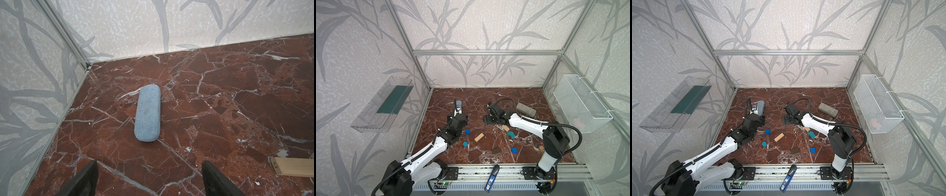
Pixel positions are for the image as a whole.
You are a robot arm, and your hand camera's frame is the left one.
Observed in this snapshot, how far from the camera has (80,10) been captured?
1.384 feet

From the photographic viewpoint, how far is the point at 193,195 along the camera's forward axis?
220mm

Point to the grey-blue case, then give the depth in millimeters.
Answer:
(147, 113), 293 millimeters

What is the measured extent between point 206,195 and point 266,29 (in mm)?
606

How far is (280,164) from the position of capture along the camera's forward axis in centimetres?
22.1

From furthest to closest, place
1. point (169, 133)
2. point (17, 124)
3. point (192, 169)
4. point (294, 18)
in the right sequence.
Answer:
point (294, 18) → point (17, 124) → point (169, 133) → point (192, 169)

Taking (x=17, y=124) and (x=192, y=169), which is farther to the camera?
(x=17, y=124)

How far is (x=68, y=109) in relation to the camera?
391 mm

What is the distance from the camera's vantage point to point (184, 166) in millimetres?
249

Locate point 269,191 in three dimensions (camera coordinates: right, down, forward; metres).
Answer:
(0.190, 0.149, 0.212)

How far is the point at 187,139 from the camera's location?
0.921 ft

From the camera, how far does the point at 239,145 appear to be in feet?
0.855

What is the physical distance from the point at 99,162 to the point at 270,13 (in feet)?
2.228

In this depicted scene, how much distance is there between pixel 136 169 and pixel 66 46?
53.2 centimetres

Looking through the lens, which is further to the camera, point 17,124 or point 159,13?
point 159,13

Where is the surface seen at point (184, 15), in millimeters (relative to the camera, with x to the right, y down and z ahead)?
(96, -274, 436)

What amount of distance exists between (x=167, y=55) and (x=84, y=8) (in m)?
0.336

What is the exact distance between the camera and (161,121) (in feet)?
1.040
